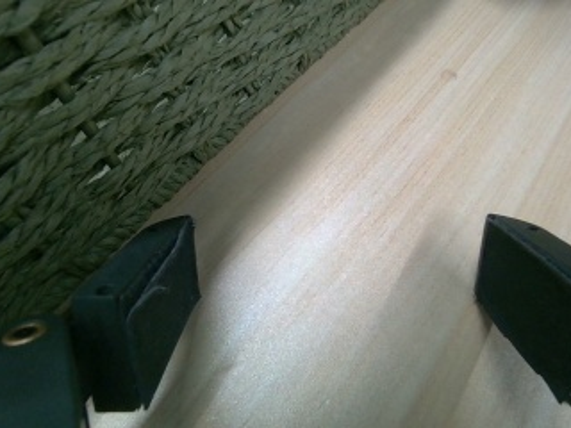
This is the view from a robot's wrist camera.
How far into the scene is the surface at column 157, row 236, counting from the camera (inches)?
About 3.2 in.
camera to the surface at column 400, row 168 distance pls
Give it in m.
About 0.120 m.
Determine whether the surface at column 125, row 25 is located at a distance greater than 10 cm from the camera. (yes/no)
No.
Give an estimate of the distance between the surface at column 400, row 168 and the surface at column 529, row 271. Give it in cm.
About 5.6 cm.
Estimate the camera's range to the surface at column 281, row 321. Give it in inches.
About 3.8 in.
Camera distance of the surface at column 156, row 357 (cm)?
About 6.9 cm.
